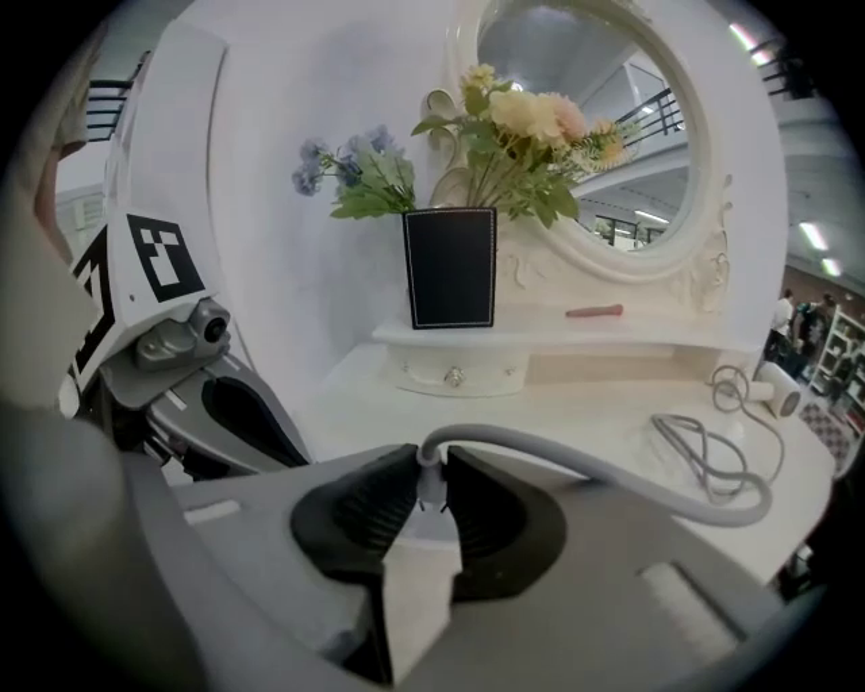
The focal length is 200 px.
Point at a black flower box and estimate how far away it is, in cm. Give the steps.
Location: (450, 266)
Endpoints: (450, 208), (450, 327)
Span in pixels = 327 − 208 = 119 px
Physical span ≈ 11.9 cm
Distance from the camera = focal length × physical span ÷ span in pixels = 200 × 11.9 ÷ 119 = 20.0 cm
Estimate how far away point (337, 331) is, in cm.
44.4
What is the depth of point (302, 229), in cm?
34.6
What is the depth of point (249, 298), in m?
0.431
